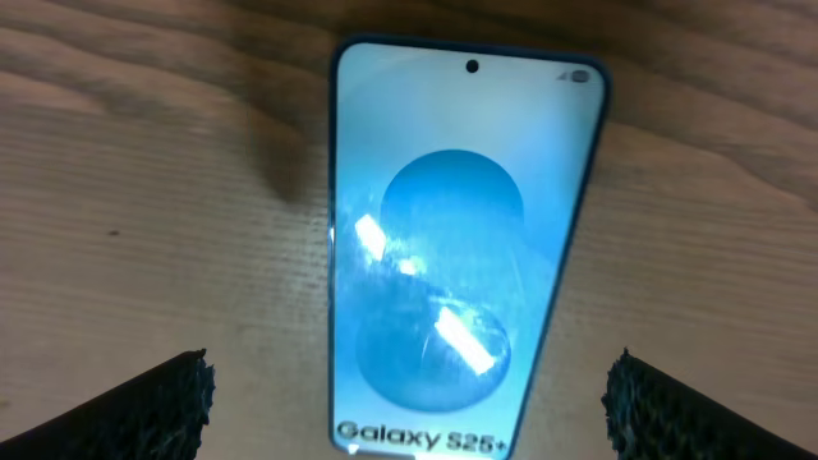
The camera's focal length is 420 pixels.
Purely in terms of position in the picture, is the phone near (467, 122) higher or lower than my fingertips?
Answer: Higher
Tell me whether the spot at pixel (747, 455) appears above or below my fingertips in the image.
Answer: Below
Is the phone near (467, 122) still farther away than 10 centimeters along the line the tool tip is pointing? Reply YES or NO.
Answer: NO
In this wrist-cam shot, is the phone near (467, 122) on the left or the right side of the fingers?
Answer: Right
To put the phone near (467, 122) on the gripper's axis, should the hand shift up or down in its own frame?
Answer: Up
